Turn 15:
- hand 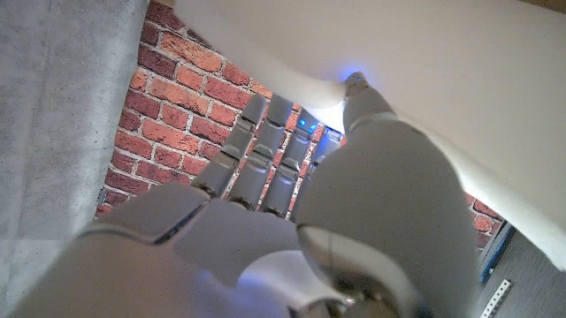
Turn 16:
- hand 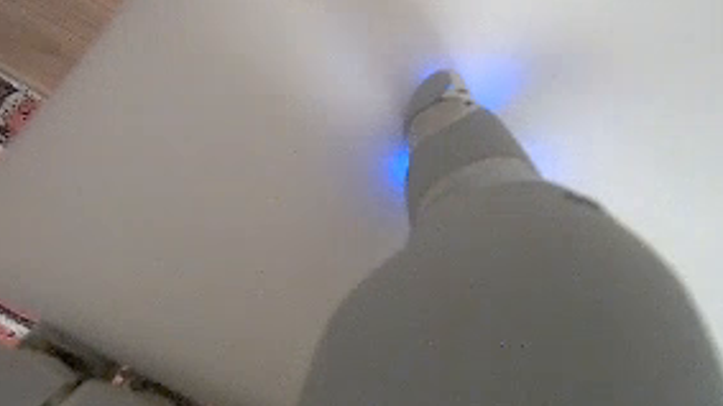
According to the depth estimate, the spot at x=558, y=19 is 0.14 meters from the camera.
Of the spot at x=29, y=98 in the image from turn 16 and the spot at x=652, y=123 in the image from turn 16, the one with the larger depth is the spot at x=29, y=98 in the image from turn 16.
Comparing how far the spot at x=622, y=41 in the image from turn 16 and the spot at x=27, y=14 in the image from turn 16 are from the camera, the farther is the spot at x=27, y=14 in the image from turn 16.
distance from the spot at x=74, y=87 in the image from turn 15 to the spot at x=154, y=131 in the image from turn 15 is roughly 0.21 meters
